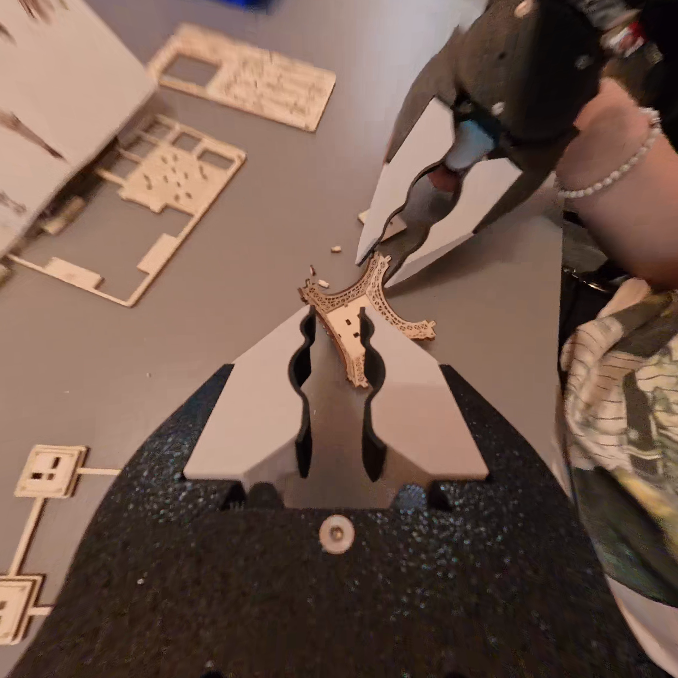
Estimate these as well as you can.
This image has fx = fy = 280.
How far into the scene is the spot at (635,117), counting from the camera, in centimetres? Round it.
approx. 20 cm
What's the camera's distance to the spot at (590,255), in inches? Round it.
approx. 32 in
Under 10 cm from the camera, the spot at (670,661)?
no
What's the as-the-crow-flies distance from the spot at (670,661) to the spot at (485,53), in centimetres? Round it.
approx. 43 cm
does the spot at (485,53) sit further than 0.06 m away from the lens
yes
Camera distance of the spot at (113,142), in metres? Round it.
approx. 0.23 m
